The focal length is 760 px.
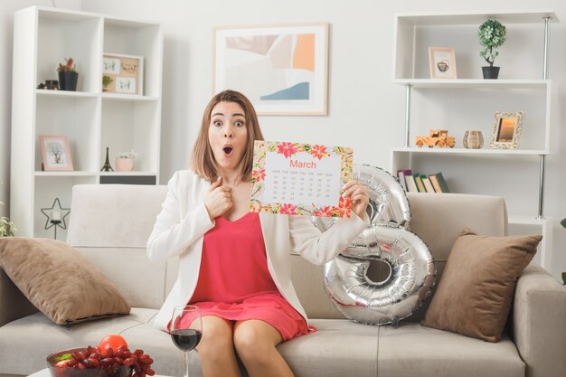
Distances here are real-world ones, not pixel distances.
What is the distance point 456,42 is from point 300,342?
261 centimetres

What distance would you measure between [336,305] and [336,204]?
490mm

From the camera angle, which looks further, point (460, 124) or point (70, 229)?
point (460, 124)

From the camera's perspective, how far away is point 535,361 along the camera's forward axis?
2.27m

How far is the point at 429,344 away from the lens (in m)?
2.38

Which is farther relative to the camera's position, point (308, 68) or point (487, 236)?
point (308, 68)

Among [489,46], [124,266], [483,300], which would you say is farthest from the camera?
[489,46]

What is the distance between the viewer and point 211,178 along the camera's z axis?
2.62 m

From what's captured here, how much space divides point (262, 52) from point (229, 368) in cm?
295

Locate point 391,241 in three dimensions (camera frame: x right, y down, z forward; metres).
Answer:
(0.38, 0.19, 2.67)

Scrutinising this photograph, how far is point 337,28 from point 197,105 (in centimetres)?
106

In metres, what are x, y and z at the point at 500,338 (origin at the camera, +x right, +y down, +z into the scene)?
(0.70, 0.48, 2.45)

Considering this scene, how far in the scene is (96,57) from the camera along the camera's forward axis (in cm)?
468

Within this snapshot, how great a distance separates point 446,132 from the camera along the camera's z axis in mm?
4234

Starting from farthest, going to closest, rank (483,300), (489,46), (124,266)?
(489,46)
(124,266)
(483,300)

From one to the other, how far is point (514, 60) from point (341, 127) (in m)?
1.08

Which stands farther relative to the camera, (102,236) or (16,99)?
(16,99)

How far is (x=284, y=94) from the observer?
15.8 ft

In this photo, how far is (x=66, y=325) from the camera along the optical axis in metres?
2.52

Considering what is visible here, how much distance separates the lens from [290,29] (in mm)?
4738

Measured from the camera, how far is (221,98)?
264cm

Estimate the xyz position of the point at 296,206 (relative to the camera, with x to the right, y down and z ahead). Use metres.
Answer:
(0.04, 0.06, 2.40)

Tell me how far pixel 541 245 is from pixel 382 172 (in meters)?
1.58
